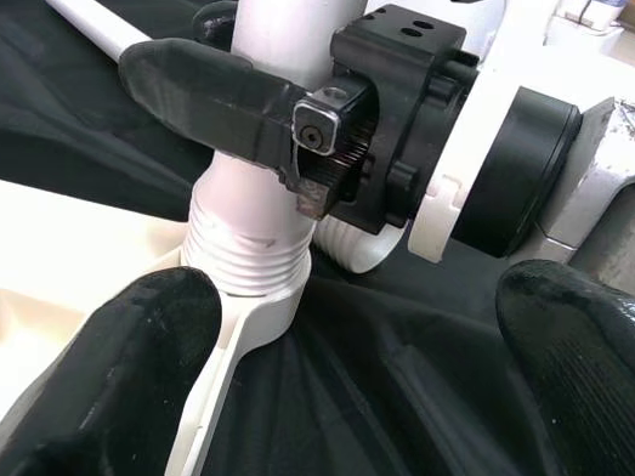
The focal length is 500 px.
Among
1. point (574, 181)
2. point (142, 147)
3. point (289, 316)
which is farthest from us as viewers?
point (142, 147)

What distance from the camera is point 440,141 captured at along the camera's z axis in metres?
0.12

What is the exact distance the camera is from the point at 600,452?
0.215 feet

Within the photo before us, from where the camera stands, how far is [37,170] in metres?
0.26

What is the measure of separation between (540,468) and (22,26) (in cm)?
45.0

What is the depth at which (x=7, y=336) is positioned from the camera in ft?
0.57

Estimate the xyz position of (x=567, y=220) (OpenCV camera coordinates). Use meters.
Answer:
(0.057, -0.004, 0.112)

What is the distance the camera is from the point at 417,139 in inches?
4.59

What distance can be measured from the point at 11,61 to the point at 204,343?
34.2 cm

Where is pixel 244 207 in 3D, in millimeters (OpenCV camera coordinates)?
(-25, -11, 173)

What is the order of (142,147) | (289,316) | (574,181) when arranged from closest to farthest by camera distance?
1. (574,181)
2. (289,316)
3. (142,147)

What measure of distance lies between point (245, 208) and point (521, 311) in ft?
0.35

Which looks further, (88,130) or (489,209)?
(88,130)

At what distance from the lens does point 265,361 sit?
208mm

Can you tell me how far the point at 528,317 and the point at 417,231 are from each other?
4.4 cm

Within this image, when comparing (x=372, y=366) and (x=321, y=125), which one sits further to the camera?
(x=372, y=366)

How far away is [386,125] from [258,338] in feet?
0.39

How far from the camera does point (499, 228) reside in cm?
11.7

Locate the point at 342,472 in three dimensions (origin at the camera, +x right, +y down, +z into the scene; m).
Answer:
(0.010, 0.088, 0.182)

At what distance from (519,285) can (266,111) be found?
69 mm

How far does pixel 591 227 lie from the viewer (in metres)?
0.11

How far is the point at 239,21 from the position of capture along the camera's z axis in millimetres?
142
